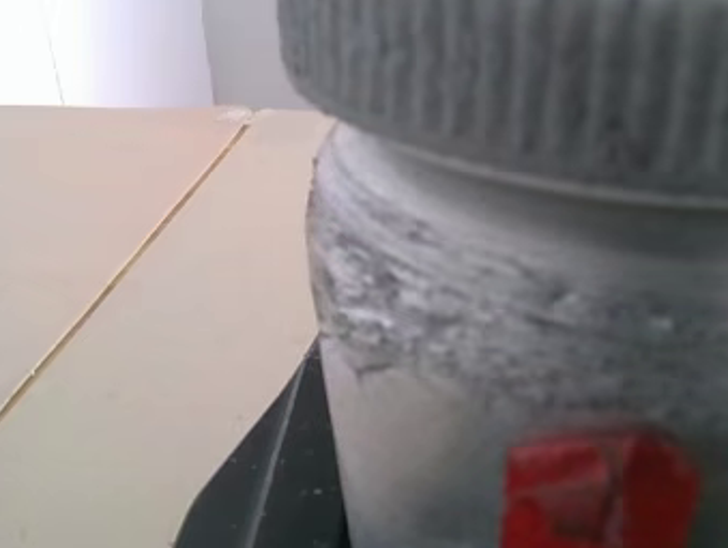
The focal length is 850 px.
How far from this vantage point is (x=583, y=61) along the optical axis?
0.162 feet

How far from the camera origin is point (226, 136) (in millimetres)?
703

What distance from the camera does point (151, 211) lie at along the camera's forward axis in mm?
564

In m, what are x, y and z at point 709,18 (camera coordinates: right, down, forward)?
(0.020, -0.015, 0.046)

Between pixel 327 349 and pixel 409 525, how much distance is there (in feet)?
0.044

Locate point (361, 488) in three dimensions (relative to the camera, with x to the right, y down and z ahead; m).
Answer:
(0.000, 0.015, 0.059)

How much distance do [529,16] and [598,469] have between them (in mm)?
30

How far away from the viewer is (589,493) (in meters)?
0.056

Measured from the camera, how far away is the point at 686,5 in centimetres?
4.6

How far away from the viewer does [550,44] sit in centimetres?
5.0

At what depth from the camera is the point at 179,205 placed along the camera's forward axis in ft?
1.888

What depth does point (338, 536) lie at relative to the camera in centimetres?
6.1

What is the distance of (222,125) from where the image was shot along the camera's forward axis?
726 millimetres

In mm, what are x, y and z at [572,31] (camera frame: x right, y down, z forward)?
(12, -14, 49)
